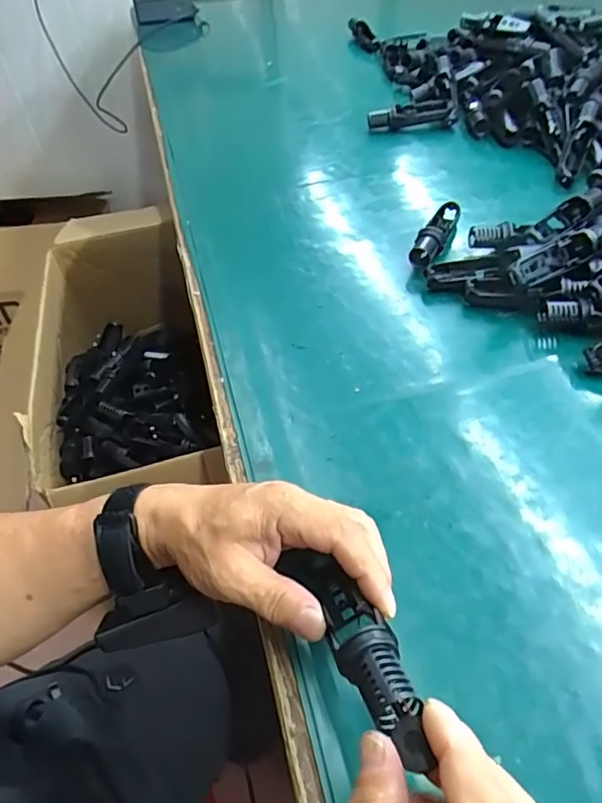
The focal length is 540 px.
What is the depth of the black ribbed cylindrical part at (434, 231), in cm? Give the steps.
Edge pixels: (460, 208), (411, 264)
True size ≈ 8.2 cm
Size in the image = √((460 - 411)² + (264 - 208)²) = 74 px
Depth = focal length · true size / size in the image = 540 · 8.2 / 74 = 59.8 cm
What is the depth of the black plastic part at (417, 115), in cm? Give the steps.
Edge pixels: (367, 119), (456, 112)
True size ≈ 13.3 cm
Size in the image = √((456 - 367)² + (119 - 112)²) = 89 px
Depth = focal length · true size / size in the image = 540 · 13.3 / 89 = 80.7 cm
